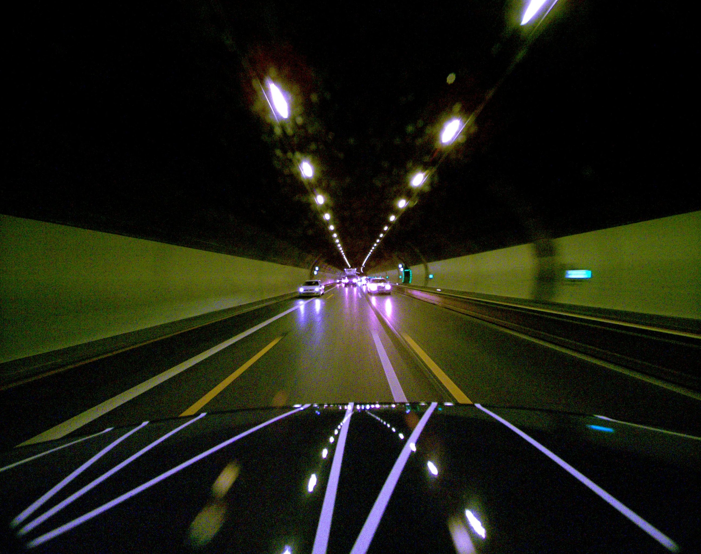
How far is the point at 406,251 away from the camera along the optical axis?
36.5m

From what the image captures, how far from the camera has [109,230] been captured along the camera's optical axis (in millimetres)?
7022

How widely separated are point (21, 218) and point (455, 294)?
20866mm

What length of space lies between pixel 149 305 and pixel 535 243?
17180mm

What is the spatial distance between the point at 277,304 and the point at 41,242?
37.1ft

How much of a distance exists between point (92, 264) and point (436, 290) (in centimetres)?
2336

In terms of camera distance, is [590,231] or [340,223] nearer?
[590,231]

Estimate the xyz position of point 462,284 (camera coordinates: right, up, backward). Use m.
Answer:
(9.63, -0.46, -21.39)

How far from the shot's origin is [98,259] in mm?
6941

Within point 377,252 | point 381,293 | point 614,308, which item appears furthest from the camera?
point 377,252

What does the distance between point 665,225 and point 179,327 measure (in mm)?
16138

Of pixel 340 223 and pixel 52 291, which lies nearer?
pixel 52 291

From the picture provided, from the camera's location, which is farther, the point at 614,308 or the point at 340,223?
the point at 340,223

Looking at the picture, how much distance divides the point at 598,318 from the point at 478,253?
1083 cm

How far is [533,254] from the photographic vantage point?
12.9 meters

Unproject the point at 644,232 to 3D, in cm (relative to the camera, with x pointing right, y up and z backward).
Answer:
(942, 152, -794)

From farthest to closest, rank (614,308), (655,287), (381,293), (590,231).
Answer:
(381,293)
(590,231)
(614,308)
(655,287)

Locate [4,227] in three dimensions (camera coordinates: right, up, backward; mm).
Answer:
(-7057, 1069, -5004)

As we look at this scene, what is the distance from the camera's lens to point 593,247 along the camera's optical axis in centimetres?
968

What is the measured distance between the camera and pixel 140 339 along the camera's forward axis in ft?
23.6

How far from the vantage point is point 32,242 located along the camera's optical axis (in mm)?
5483

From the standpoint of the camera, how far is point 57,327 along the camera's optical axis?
5.93m

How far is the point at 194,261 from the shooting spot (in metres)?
11.1
